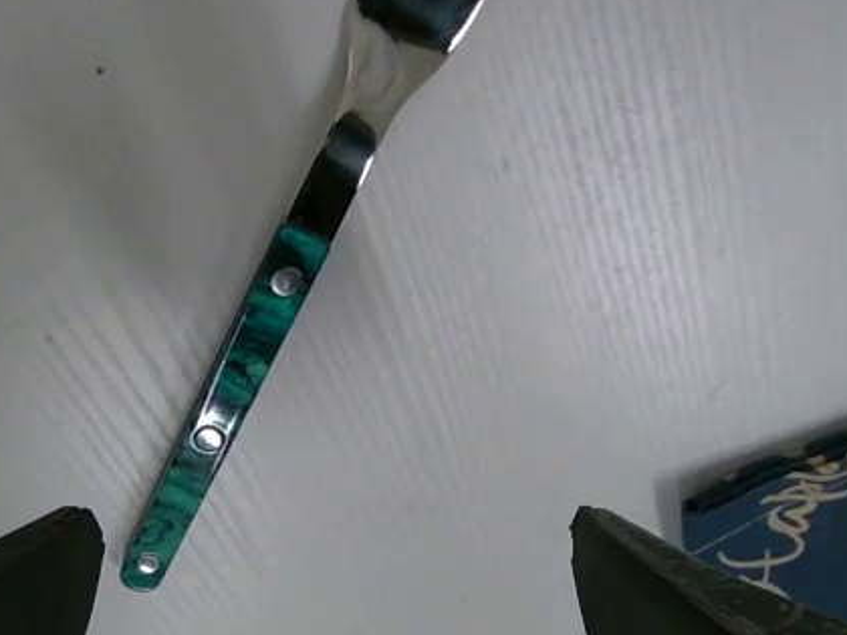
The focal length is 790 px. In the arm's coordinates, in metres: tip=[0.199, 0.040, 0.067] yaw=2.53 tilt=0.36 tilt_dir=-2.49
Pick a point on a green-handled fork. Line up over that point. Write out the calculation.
Green-handled fork: pixel (259, 345)
Spot straight below the gripper: (314, 378)
Error right in the picture ≈ -0.013 m
Error up in the picture ≈ 0.014 m
Picture right, in the arm's axes = (cos(yaw), sin(yaw)) = (cos(2.53), sin(2.53)) = (-0.819, 0.574)
Picture up, in the arm's axes = (-sin(yaw), cos(yaw)) = (-0.574, -0.819)
Move = error right × picture right + error up × picture up = -0.013 × (-0.819, 0.574) + 0.014 × (-0.574, -0.819) = (0.003, -0.019) m
Goal = tip + move = (0.199, 0.040) + (0.003, -0.019) = (0.202, 0.021) m
Length of the move = √(0.003² + (-0.019)²) = 0.019 m
Lined up already (within 0.02 m)? 0.019 < 0.02, so yes
